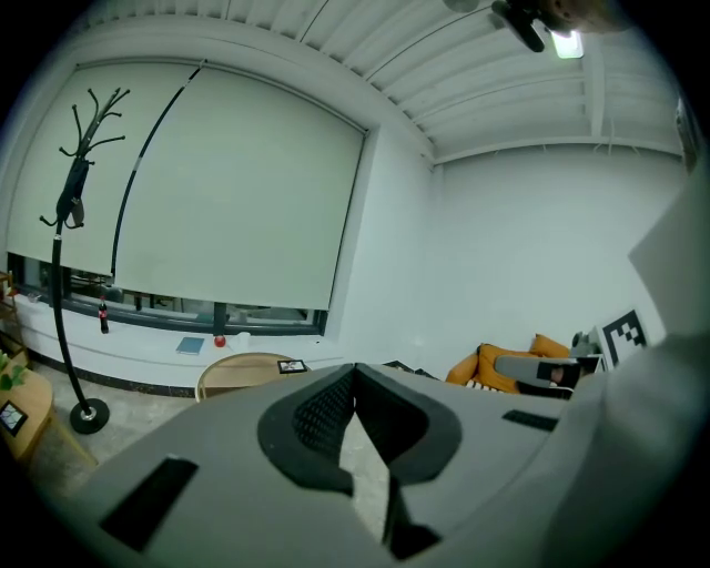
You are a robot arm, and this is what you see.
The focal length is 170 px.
Give the depth of the spot at (422, 209) relative to the camera.
=> Depth: 1.85 m.
How much distance separates the camera from the table at pixel (239, 372)?
=> 0.77 m or so.
Need depth of the spot at (267, 316) from the camera.
=> It's about 1.64 m away.
